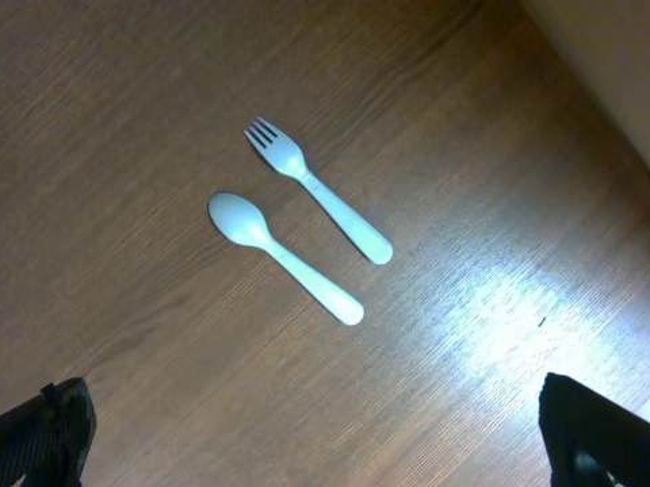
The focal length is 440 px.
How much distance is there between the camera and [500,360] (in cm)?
41.1

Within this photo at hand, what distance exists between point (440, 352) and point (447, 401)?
0.155ft

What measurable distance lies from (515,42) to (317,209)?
0.222 m

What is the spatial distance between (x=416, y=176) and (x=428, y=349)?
154 mm

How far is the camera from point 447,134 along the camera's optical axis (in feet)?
1.246

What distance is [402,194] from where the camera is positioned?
37.9 cm

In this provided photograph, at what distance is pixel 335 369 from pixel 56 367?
232mm

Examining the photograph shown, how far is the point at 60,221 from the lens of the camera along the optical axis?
1.104 feet

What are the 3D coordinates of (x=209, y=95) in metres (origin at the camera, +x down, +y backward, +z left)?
(-0.118, -0.345, 0.092)

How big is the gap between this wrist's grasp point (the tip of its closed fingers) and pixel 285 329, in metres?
0.284

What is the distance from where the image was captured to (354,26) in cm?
35.8

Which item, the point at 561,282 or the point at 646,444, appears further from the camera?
the point at 561,282

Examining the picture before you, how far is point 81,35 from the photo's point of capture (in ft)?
1.068

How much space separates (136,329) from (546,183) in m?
0.377

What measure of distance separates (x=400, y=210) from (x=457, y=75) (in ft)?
0.407

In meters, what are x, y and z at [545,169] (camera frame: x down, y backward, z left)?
(-0.066, -0.398, -0.195)

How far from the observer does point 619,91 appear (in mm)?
371

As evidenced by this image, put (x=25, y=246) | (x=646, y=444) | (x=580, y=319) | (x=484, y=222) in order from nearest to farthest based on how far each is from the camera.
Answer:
(x=646, y=444)
(x=25, y=246)
(x=484, y=222)
(x=580, y=319)

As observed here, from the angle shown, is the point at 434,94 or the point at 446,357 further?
the point at 446,357

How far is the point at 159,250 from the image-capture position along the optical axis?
351 mm

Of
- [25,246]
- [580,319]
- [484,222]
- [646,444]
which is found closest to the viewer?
[646,444]

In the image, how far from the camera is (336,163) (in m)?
0.367

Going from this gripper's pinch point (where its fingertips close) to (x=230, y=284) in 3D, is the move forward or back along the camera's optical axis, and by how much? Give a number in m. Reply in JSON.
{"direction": "forward", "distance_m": 0.269}

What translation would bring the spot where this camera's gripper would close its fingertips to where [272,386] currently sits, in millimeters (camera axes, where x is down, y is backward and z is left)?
(89, -283, 41)

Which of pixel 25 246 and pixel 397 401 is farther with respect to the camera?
pixel 397 401

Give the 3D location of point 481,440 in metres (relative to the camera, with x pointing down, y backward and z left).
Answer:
(0.185, -0.417, -0.146)

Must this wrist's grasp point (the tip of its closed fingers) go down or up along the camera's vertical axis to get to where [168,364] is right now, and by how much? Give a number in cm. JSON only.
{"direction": "down", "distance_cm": 6.7}
